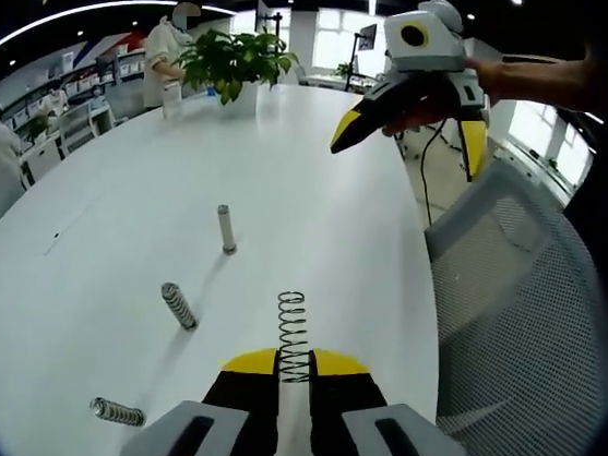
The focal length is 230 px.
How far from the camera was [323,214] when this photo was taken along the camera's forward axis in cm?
31.9

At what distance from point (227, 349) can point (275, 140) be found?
481mm

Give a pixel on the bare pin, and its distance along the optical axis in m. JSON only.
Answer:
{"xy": [225, 228], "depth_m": 0.228}

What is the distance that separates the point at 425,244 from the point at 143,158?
0.60 metres

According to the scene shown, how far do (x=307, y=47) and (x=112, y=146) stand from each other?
541.2 cm

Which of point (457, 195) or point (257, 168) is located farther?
point (457, 195)

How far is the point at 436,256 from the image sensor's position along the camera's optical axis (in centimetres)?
29.9

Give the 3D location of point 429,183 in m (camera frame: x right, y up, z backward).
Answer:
(1.413, 0.520, -2.302)

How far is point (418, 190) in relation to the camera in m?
2.13

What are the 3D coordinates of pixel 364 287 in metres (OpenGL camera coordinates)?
(0.063, -0.062, -0.230)

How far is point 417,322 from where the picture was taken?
0.20m

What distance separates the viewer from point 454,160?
10.476 feet

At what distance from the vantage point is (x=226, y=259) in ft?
0.79

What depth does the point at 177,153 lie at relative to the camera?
1.501 ft

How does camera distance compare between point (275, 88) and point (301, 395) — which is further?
point (275, 88)

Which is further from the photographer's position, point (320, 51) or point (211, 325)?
point (320, 51)

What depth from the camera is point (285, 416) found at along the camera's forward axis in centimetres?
13.0

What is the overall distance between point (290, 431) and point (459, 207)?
0.32m
